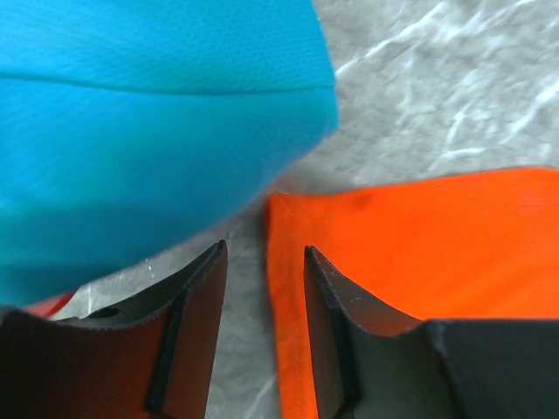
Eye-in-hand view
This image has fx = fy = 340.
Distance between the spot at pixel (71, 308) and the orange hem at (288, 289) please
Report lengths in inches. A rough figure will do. 4 inches
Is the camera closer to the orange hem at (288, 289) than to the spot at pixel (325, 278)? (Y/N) N
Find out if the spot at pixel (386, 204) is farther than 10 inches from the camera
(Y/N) N
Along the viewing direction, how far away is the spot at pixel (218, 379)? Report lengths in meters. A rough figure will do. 0.18 meters
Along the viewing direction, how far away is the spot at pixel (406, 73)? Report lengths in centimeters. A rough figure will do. 18 centimeters
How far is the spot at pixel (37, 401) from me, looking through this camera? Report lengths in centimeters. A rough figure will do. 4 centimeters
